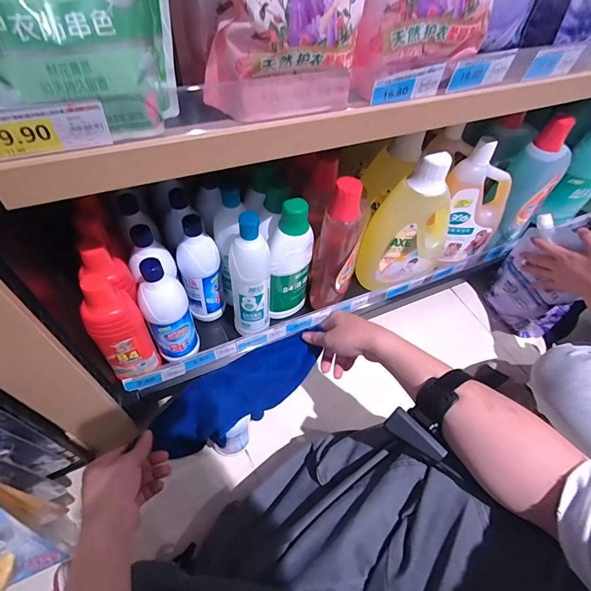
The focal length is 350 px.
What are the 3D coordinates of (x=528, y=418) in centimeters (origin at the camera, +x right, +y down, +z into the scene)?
(23.8, 12.6, 36.0)

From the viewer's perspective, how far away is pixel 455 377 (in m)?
0.40

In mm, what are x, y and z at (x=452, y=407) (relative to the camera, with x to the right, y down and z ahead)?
(171, 122, 384)

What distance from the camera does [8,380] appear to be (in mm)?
372

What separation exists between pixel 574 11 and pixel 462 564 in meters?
0.71

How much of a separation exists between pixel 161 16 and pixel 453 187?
56.6 cm

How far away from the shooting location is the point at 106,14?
0.851 ft

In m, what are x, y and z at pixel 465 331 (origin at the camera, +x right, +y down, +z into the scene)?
(0.411, 0.088, 0.855)

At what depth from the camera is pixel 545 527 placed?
33.4cm

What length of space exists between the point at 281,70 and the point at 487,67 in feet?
0.94

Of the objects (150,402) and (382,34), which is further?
(150,402)

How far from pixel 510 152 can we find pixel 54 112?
825 mm

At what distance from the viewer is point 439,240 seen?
2.252ft

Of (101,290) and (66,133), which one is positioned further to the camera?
(101,290)

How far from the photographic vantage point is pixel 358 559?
400mm

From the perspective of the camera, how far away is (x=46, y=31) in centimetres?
24.6

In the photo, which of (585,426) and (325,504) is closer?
(325,504)

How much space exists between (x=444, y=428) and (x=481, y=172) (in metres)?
0.48

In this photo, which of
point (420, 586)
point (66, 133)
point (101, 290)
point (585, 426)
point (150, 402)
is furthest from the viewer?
point (150, 402)

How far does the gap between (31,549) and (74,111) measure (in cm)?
45.3

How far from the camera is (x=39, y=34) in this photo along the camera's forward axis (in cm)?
24.7

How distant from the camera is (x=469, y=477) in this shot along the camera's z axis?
14.86 inches

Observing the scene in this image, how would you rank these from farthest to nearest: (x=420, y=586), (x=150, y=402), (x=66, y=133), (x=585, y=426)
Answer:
1. (x=150, y=402)
2. (x=585, y=426)
3. (x=420, y=586)
4. (x=66, y=133)
